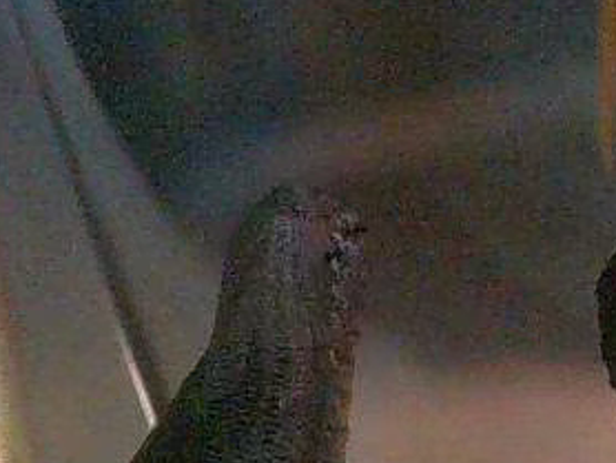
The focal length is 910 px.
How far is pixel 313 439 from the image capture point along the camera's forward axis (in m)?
0.068

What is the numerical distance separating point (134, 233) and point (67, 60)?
8.9 cm

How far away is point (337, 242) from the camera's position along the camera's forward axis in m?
0.093

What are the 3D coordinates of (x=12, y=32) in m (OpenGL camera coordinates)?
(-0.086, 0.059, -0.271)

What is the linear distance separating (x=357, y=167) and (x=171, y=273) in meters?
0.307

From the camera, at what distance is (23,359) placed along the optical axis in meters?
0.160

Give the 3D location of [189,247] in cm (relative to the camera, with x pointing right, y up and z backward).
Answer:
(-2.4, -0.3, -18.5)

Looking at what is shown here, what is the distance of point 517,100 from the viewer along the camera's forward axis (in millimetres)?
513

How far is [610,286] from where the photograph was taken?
3.89 inches

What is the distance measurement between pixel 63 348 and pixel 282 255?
0.276ft

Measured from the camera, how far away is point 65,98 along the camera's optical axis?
0.239m

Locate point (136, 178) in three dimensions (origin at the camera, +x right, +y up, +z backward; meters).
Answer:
(-0.038, 0.012, -0.207)

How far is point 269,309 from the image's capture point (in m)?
0.079

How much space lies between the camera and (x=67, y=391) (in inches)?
6.02

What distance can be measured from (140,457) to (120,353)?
9.1cm

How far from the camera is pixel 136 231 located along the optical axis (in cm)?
18.9
